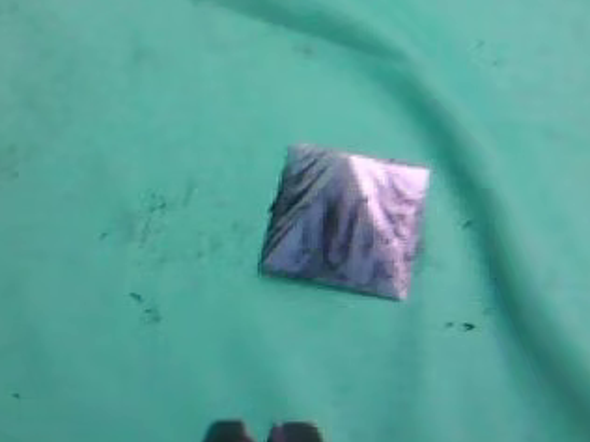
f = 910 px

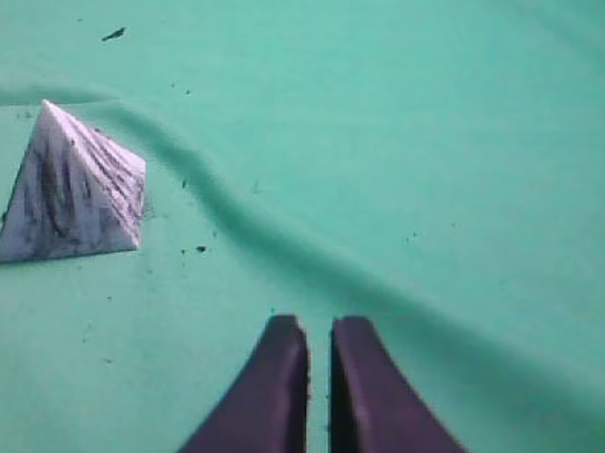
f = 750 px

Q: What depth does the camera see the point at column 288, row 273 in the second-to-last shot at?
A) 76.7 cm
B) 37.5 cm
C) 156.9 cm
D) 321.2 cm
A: B
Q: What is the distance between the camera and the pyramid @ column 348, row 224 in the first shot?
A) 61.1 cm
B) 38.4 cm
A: B
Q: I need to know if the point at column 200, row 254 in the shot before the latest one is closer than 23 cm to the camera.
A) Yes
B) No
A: B
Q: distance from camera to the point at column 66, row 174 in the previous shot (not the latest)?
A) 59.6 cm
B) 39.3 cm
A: B
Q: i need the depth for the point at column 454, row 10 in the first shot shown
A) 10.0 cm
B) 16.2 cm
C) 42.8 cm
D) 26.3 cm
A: C
